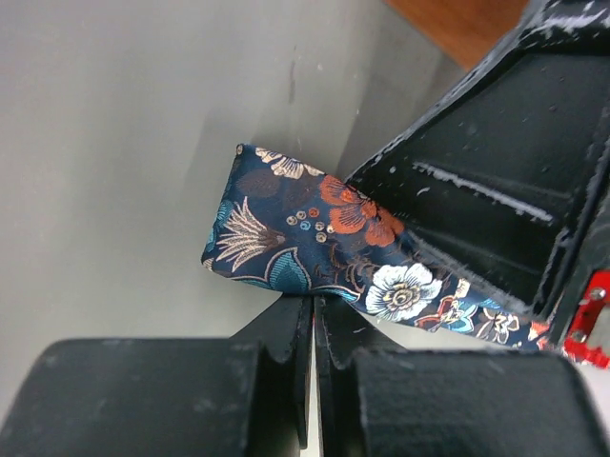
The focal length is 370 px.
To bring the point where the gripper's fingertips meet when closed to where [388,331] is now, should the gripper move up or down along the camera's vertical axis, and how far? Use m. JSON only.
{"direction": "down", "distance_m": 0.029}

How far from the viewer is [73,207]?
0.383ft

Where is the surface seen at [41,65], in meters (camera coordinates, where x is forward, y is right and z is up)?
(0.106, -0.077, 0.047)

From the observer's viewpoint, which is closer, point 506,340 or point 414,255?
point 414,255

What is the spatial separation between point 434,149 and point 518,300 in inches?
1.85

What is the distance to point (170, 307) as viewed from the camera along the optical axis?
0.443 ft

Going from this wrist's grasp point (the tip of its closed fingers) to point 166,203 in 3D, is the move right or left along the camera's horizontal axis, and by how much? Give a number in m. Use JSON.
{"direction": "left", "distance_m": 0.050}

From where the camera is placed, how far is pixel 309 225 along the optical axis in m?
0.105

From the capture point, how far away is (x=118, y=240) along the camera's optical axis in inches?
4.87

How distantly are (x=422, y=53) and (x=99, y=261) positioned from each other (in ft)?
0.473

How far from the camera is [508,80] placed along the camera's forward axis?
8.7 cm

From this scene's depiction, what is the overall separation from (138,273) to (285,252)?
2.29 inches

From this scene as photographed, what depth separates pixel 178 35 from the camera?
0.117 meters

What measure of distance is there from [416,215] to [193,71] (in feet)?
0.283

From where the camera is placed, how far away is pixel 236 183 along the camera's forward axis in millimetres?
107

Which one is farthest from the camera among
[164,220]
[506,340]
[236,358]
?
[506,340]

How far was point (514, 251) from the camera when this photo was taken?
0.316 ft

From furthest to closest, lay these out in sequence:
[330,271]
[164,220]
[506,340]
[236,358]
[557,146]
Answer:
1. [506,340]
2. [164,220]
3. [330,271]
4. [557,146]
5. [236,358]

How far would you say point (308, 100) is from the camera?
0.137m

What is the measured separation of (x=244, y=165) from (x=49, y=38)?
0.067 m

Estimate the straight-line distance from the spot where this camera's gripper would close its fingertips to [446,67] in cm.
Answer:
10.4

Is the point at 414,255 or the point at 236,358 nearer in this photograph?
the point at 236,358

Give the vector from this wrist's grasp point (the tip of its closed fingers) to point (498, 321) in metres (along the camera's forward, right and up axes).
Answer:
(0.036, 0.094, -0.027)

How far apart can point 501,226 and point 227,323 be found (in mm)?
102

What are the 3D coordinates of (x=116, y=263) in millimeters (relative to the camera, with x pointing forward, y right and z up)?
(125, -65, -12)

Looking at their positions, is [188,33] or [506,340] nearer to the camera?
[188,33]

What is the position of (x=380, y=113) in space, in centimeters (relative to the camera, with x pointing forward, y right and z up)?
(14.9, 2.8, 4.6)
